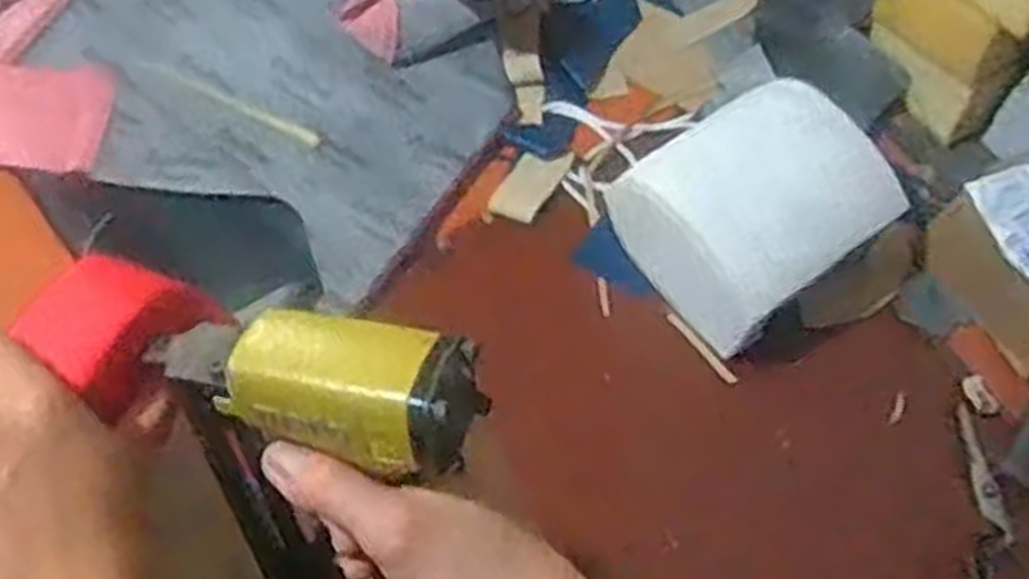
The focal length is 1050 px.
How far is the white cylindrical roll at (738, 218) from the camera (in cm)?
90.1
